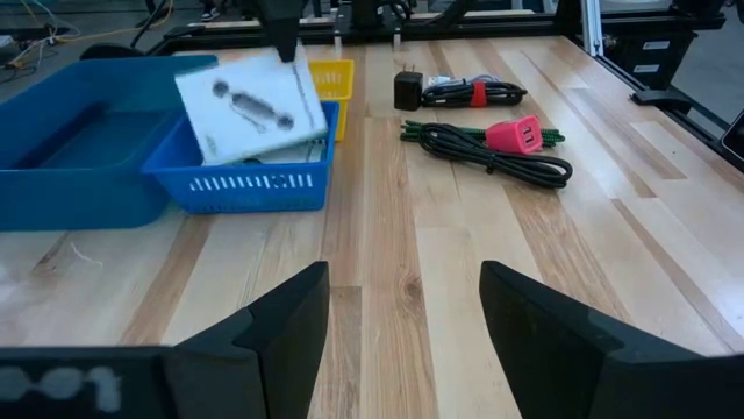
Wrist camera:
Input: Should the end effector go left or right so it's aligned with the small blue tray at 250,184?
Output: Left.
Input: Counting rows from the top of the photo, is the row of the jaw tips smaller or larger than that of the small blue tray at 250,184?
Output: Larger.
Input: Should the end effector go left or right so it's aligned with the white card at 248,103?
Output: Left.
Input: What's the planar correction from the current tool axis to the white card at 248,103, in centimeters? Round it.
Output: Left by 12 centimeters, up by 3 centimeters.
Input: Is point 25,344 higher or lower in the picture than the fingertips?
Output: Lower.
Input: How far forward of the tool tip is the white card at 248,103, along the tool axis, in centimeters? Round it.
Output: 24 centimeters.
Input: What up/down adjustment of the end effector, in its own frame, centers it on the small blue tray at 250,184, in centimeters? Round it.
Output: Down by 3 centimeters.
